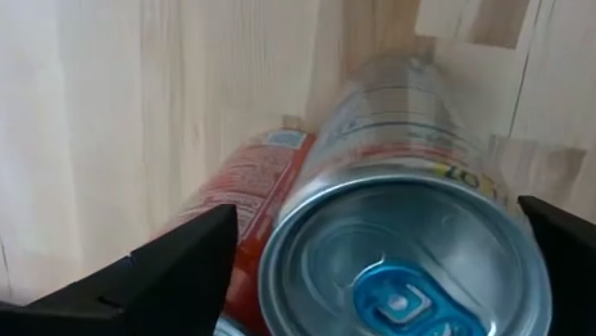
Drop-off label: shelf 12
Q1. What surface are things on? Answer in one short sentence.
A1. They are on a light wood-look surface.

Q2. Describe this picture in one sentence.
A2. A close-up shows a silver-topped can with a blue tab between black gripper fingers, with a red can beside it on a light wood-look surface.

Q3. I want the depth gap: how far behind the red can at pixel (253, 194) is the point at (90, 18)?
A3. About 7.5 centimeters.

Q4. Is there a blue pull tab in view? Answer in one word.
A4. Yes

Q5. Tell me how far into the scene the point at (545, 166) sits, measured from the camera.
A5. About 18.8 centimeters.

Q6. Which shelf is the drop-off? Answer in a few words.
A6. Shelf 12

